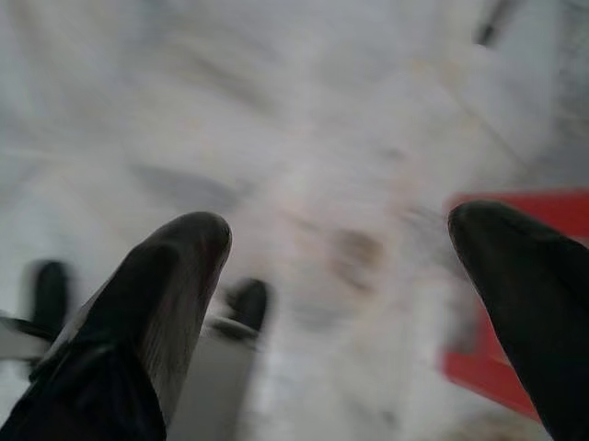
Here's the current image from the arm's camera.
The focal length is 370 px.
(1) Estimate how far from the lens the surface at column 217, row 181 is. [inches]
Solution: Approx. 24.9 in
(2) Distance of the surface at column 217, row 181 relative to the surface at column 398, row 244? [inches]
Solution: Approx. 13.0 in
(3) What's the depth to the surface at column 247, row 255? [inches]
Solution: Approx. 24.2 in
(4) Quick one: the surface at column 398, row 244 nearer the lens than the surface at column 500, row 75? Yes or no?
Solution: Yes
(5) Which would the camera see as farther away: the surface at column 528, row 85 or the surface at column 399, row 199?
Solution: The surface at column 528, row 85
